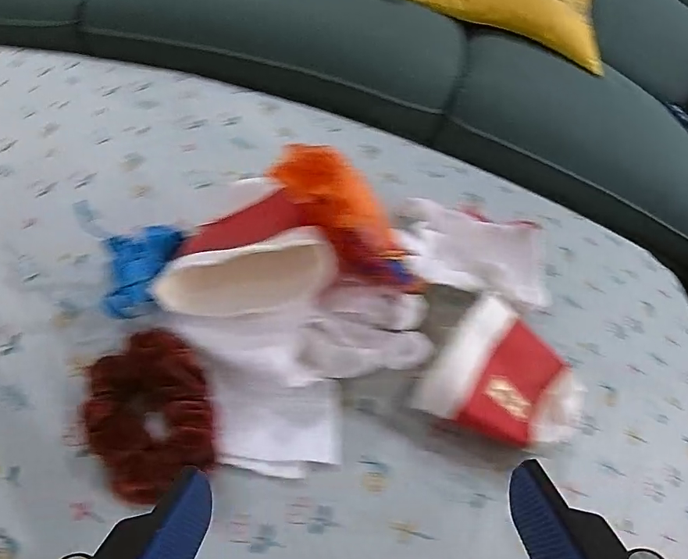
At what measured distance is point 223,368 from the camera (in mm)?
247

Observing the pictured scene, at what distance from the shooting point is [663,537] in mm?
239

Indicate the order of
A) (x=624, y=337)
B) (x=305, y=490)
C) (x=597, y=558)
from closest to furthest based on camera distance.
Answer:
(x=597, y=558)
(x=305, y=490)
(x=624, y=337)

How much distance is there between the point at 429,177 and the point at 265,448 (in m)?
0.27

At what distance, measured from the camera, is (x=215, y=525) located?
19.6 centimetres

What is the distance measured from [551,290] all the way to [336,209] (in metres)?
0.22

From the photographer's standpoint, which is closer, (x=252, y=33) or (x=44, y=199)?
(x=44, y=199)

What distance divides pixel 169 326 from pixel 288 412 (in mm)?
76

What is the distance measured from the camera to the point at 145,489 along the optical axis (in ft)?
0.60

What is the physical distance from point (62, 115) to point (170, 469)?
320 millimetres

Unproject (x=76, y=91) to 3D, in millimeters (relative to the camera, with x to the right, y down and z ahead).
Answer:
(-242, -178, 367)

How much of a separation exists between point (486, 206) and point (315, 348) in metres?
0.23

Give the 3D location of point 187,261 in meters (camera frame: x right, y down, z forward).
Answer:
(-0.075, -0.010, 0.225)

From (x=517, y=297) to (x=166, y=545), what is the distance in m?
0.25

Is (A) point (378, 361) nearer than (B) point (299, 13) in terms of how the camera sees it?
Yes

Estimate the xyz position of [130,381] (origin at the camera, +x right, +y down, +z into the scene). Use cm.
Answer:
(-10.1, 4.6, 20.9)

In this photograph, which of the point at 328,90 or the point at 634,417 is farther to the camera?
the point at 328,90

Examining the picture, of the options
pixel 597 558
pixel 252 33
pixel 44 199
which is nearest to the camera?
pixel 597 558

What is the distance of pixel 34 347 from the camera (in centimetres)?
22.3

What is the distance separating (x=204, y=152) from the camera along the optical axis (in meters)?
0.35

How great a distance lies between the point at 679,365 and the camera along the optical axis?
0.34 meters

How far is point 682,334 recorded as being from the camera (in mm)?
375

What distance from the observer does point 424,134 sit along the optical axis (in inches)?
31.32
